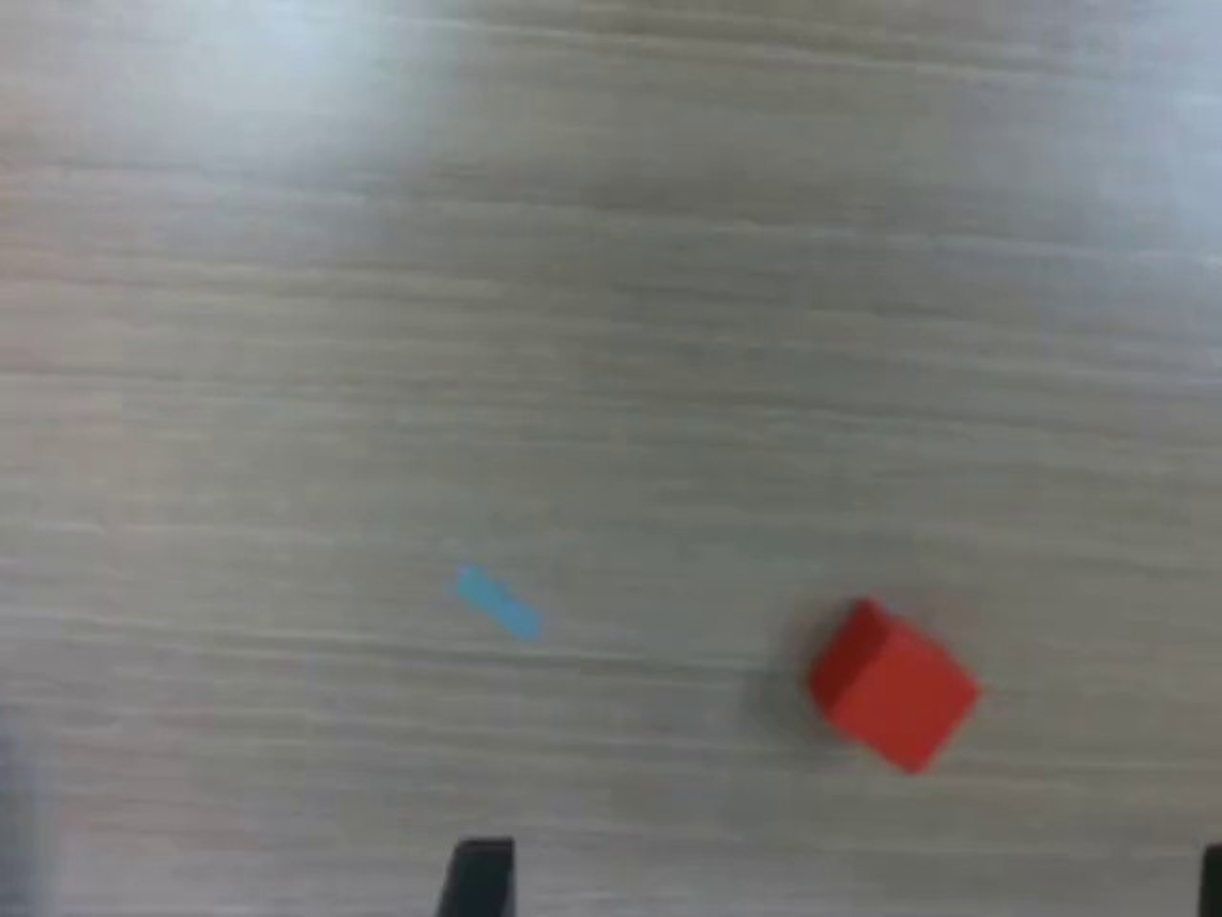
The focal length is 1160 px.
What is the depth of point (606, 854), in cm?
29.0
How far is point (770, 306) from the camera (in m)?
0.265
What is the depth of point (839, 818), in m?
0.291
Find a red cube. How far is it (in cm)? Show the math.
Location: (888, 686)
Edge pixels: (829, 645), (951, 731)
Size in pixels = √((951 − 829)² + (731 − 645)²) = 149 px
Actual size ≈ 3.4 cm
Depth = focal length × actual size ÷ size in pixels = 1160 × 3.4 ÷ 149 = 26.5 cm
